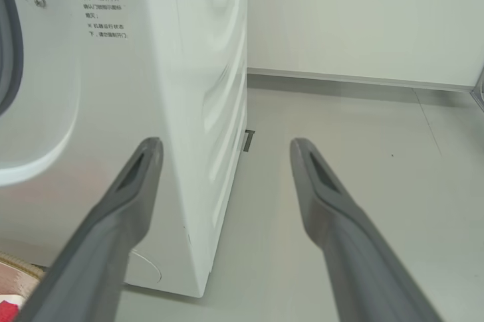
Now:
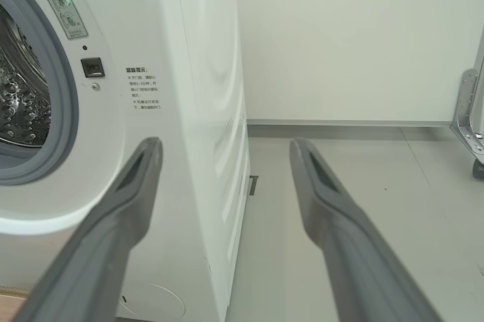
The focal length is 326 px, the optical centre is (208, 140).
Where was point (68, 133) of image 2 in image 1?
[11, 66]
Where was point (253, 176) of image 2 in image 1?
[249, 131]
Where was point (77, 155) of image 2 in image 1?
[26, 94]
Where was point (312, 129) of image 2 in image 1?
[316, 83]
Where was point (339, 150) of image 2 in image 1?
[342, 109]
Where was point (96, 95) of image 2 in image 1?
[42, 14]
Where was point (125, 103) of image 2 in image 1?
[79, 28]
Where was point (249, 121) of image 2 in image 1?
[250, 69]
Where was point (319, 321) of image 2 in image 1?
[306, 295]
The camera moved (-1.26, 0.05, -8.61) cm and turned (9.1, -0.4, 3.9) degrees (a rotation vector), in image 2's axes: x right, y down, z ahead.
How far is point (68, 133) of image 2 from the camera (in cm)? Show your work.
Match in image 1: (11, 66)
Lens distortion: small
With the camera's turn undone = (11, 66) rotated by (-9.1, 0.4, -3.9) degrees = (15, 132)
Disparity in x = 15 - 68 = -53 px
Pixels from centre = 15 - 208 = -193 px
Depth = (focal length × move right - pixels from centre × move ahead) / disparity = (326 × (-1.26) - (-193) × (-8.61)) / (-53) = (-410.76 - 1661.73) / (-53) = -2072.49 / (-53) = 39.1 cm
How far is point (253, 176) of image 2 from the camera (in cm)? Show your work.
Match in image 1: (249, 131)
Lens distortion: small
With the camera's turn undone = (249, 131) rotated by (-9.1, 0.4, -3.9) degrees = (253, 180)
Disparity in y = 180 - 176 = 4 px, too small to triangulate
Depth ≈ 91.4 cm
